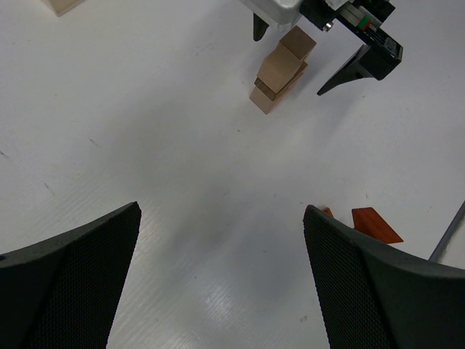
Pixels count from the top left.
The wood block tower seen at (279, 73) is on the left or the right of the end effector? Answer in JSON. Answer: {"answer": "right"}
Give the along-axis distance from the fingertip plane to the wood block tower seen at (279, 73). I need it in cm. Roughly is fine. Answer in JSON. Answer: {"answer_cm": 18}
